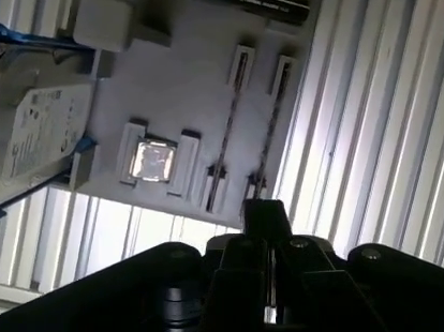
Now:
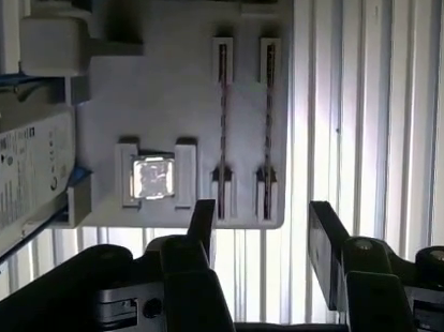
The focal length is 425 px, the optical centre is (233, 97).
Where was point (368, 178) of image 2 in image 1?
[349, 203]
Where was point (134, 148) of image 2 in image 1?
[142, 130]
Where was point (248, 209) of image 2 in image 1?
[234, 208]
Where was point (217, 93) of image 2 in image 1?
[229, 96]
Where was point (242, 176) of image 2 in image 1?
[235, 177]
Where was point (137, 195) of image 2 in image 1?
[135, 174]
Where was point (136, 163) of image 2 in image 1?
[141, 144]
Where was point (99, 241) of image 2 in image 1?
[88, 210]
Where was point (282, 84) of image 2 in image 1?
[290, 100]
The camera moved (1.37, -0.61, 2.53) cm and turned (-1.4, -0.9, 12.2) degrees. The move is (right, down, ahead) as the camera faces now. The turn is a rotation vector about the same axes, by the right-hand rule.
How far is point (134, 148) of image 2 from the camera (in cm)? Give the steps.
In image 1: (142, 130)
Lens distortion: small
Corrected for the turn = (142, 130) rotated by (1.4, 0.9, -12.2) degrees = (157, 137)
Parallax in x = 157 - 134 = 23 px
Pixels from centre = 157 - 233 = -76 px
Depth = (focal length * move right - pixels from centre * move ahead) / parallax = (425 * 1.37 - (-76) * 2.53) / 23 = (582.25 - (-192.28)) / 23 = 774.53 / 23 = 33.7 cm
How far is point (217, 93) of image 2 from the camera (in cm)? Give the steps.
In image 1: (229, 96)
Lens distortion: small
Corrected for the turn = (229, 96) rotated by (1.4, 0.9, -12.2) degrees = (234, 86)
Parallax in x = 234 - 217 = 17 px
Pixels from centre = 234 - 233 = 1 px
Depth = (focal length * move right - pixels from centre * move ahead) / parallax = (425 * 1.37 - 1 * 2.53) / 17 = (582.25 - 2.53) / 17 = 579.72 / 17 = 34.1 cm
